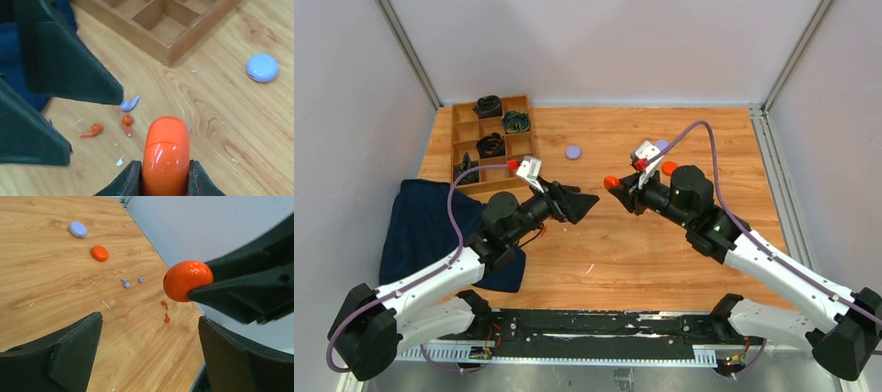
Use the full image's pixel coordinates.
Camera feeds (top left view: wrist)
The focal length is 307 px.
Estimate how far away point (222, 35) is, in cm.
53.8
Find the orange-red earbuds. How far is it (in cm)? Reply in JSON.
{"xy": [93, 131], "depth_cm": 44.0}
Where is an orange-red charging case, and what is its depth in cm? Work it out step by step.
Location: (167, 154)
Edges: (142, 163), (189, 167)
Size in the image = √((189 − 142)² + (167 − 163)²) = 47 px
True size ≈ 1.9 cm
Distance from the camera = focal length × true size / size in the image = 307 × 1.9 / 47 = 12.4 cm
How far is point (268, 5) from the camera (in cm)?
57.5
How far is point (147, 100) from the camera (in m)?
0.472
